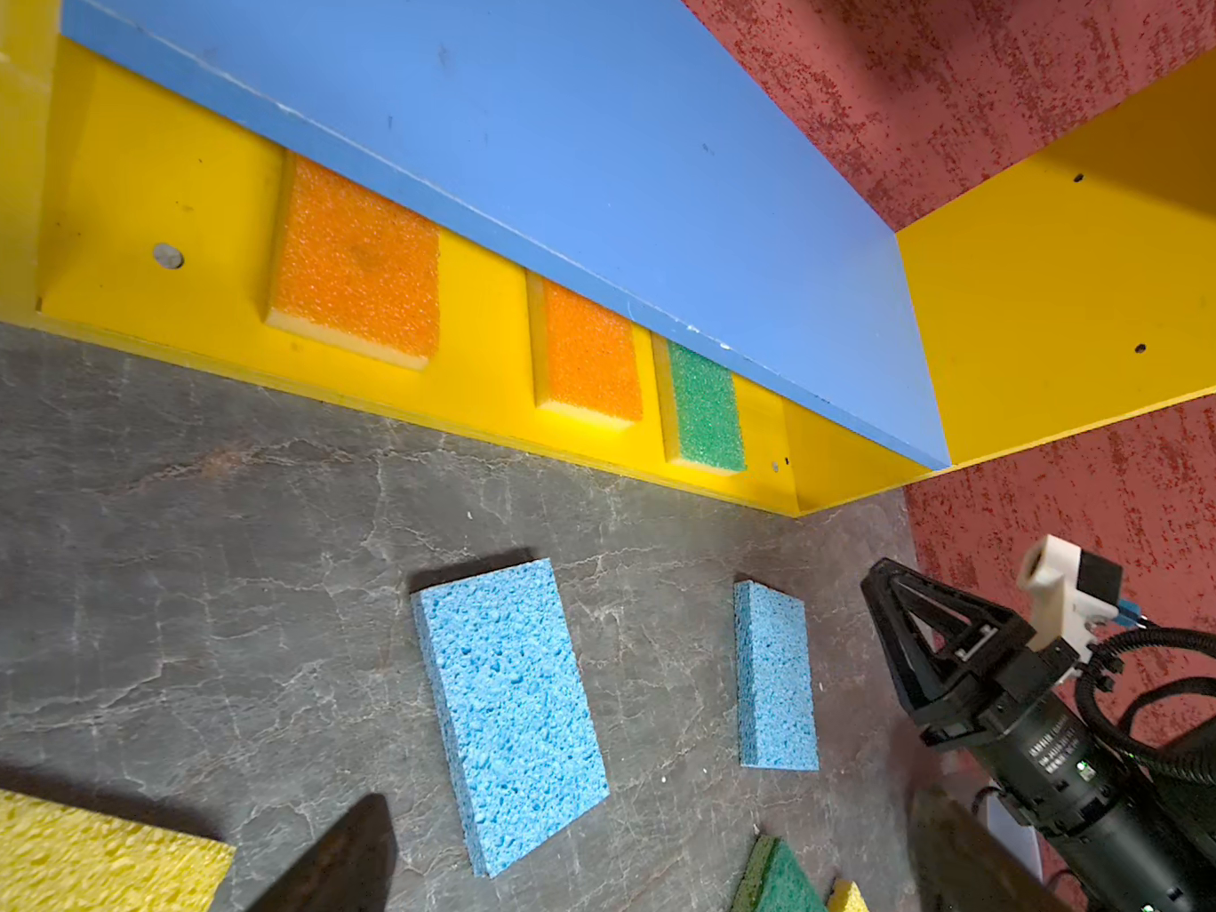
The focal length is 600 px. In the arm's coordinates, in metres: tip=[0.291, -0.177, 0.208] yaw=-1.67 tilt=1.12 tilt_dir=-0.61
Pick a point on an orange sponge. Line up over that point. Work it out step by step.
Orange sponge: at (353, 296)
Spot straight below the gripper: (259, 805)
Gap right in the picture ≈ -0.018 m, ignoring height (the point only appears right of the landing spot because of the viewpoint)
Gap up in the picture ≈ 0.189 m
Picture right, in the arm's axes = (cos(yaw), sin(yaw)) = (cos(-1.67), sin(-1.67)) = (-0.099, -0.995)
Picture up, in the arm's axes = (-sin(yaw), cos(yaw)) = (0.995, -0.099)
Move = gap right × picture right + gap up × picture up = -0.018 × (-0.099, -0.995) + 0.189 × (0.995, -0.099) = (0.190, -0.001) m
New position = tip + move = (0.291, -0.177) + (0.190, -0.001) = (0.481, -0.178) m
Length of the move = √(0.190² + (-0.001)²) = 0.190 m
Already lined up (within 0.02 m)? 0.190 ≥ 0.02, so no
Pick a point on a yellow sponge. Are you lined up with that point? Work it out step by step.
Yellow sponge: at (28, 908)
Spot straight below the gripper: (259, 805)
Gap right in the picture ≈ -0.055 m
Gap up in the picture ≈ -0.022 m
Picture right, in the arm's axes = (cos(yaw), sin(yaw)) = (cos(-1.67), sin(-1.67)) = (-0.099, -0.995)
Picture up, in the arm's axes = (-sin(yaw), cos(yaw)) = (0.995, -0.099)
Move = gap right × picture right + gap up × picture up = -0.055 × (-0.099, -0.995) + (-0.022) × (0.995, -0.099) = (-0.016, 0.057) m
New position = tip + move = (0.291, -0.177) + (-0.016, 0.057) = (0.275, -0.120) m
Length of the move = √((-0.016)² + 0.057²) = 0.059 m
Lined up (within 0.02 m)? 0.059 ≥ 0.02, so no
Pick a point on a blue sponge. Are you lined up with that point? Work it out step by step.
Blue sponge: at (490, 622)
Spot straight below the gripper: (259, 805)
Gap right in the picture ≈ 0.078 m
Gap up in the picture ≈ 0.072 m
Picture right, in the arm's axes = (cos(yaw), sin(yaw)) = (cos(-1.67), sin(-1.67)) = (-0.099, -0.995)
Picture up, in the arm's axes = (-sin(yaw), cos(yaw)) = (0.995, -0.099)
Move = gap right × picture right + gap up × picture up = 0.078 × (-0.099, -0.995) + 0.072 × (0.995, -0.099) = (0.064, -0.085) m
New position = tip + move = (0.291, -0.177) + (0.064, -0.085) = (0.355, -0.262) m
Length of the move = √(0.064² + (-0.085)²) = 0.106 m
Lined up (within 0.02 m)? 0.106 ≥ 0.02, so no
